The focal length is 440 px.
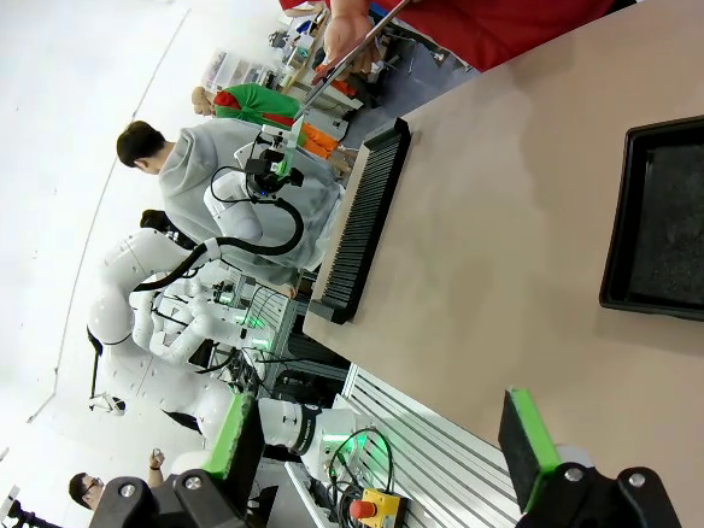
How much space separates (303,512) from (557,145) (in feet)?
3.470

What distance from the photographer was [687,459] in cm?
24.4

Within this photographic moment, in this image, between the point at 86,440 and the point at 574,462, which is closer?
the point at 574,462

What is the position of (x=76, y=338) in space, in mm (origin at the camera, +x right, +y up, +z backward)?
(-3387, -877, -4522)

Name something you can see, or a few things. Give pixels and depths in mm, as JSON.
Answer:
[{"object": "tray", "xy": [678, 221], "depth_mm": 312}]

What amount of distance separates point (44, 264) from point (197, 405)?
4.726 metres

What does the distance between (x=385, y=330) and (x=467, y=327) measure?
23.4 cm

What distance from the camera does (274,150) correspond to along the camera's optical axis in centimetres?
89.8

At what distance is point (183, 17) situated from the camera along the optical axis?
4.564 meters

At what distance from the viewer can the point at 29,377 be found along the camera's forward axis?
423.6 centimetres

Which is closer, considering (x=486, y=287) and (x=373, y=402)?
(x=486, y=287)

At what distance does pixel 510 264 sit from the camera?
1.759ft

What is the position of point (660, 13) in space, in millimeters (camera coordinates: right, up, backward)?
(381, 320, -378)

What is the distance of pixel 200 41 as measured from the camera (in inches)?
186.38

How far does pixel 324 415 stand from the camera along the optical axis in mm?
1029

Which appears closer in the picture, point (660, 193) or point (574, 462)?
point (574, 462)

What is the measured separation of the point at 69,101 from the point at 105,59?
0.663 meters

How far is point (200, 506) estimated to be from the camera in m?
0.087
